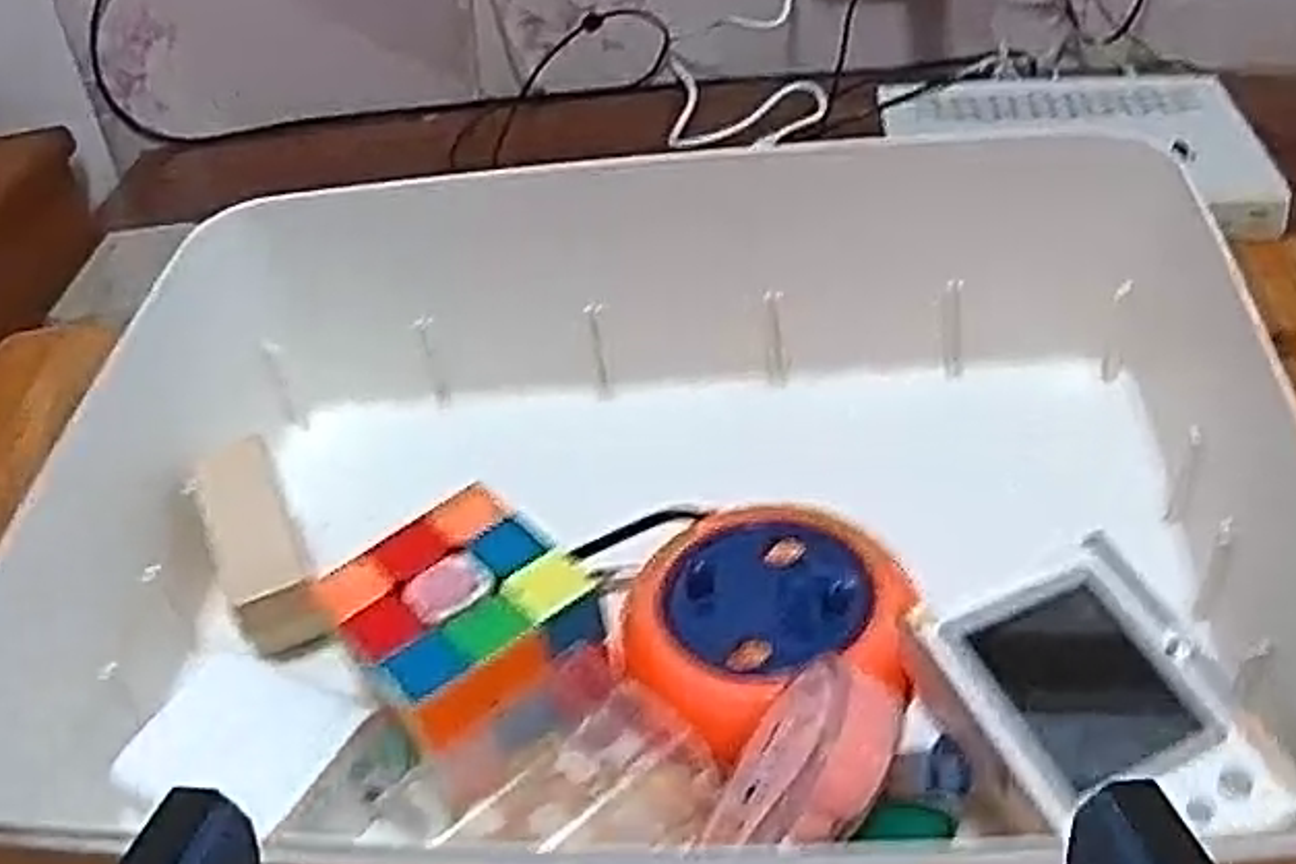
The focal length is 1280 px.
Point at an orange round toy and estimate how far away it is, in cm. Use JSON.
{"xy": [734, 602], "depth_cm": 31.2}
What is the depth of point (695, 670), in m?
0.297
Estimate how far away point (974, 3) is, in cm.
115.7
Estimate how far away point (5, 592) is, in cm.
28.1
